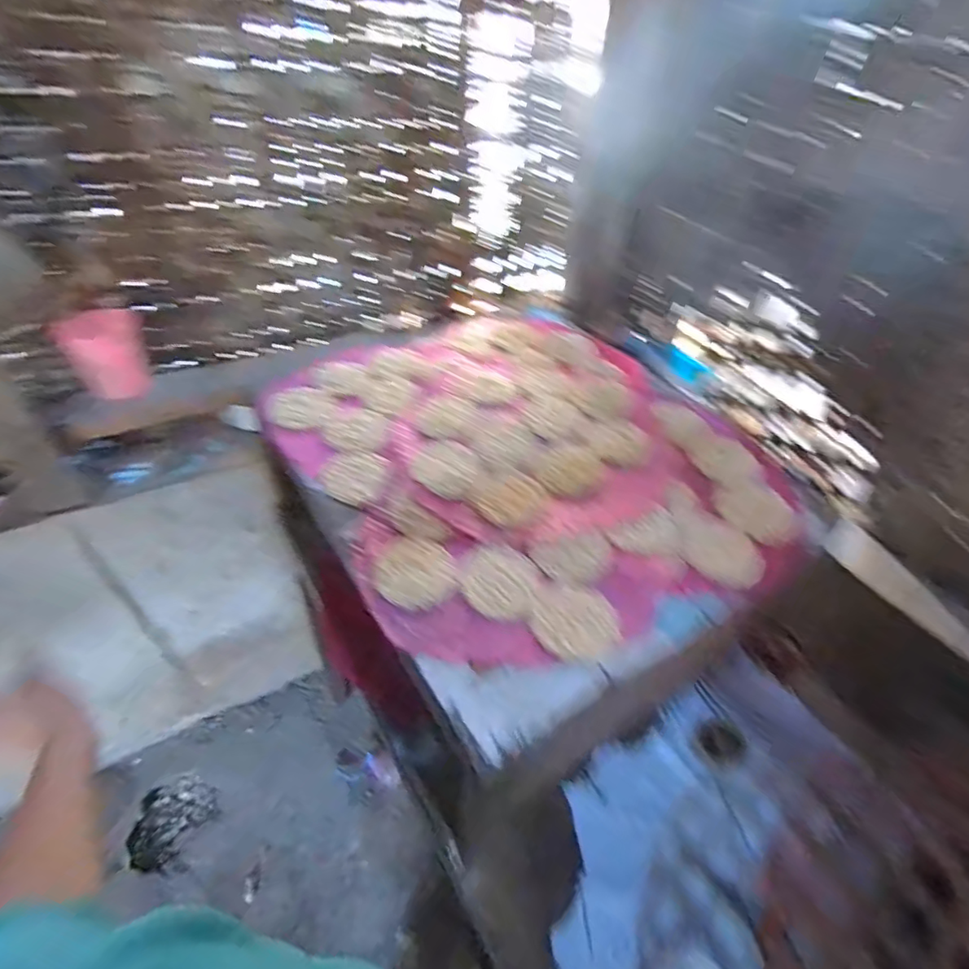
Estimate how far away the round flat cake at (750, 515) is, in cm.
63.2
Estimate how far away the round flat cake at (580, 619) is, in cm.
52.2
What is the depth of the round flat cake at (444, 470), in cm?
62.8
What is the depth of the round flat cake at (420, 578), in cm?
54.5
